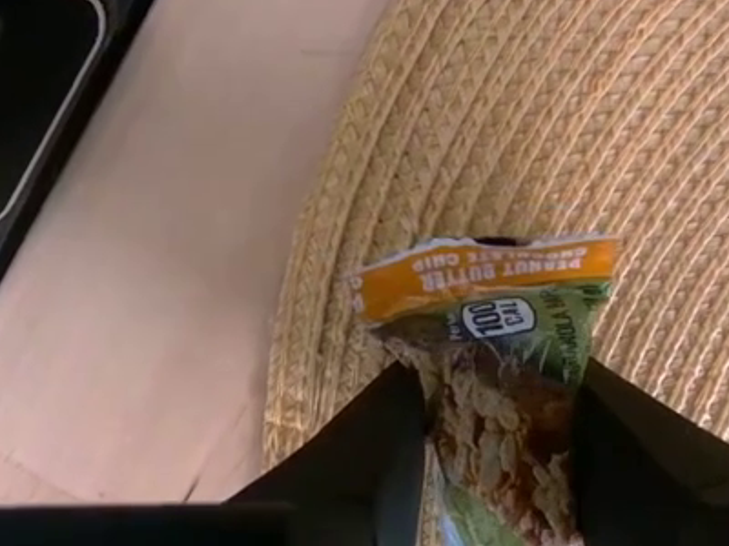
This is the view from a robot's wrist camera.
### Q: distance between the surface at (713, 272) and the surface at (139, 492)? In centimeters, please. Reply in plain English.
The 3D distance between the surface at (713, 272) and the surface at (139, 492) comes to 11.0 cm.

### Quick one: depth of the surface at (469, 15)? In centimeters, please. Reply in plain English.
The surface at (469, 15) lies at roughly 9.1 cm from the camera.

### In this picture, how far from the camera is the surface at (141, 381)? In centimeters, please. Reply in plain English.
The distance from the camera to the surface at (141, 381) is 10.9 cm.

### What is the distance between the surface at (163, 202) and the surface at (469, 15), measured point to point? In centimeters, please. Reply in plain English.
The 3D distance between the surface at (163, 202) and the surface at (469, 15) comes to 5.8 cm.

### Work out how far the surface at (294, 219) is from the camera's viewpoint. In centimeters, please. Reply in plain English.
The distance between the lens and the surface at (294, 219) is 10.1 cm.

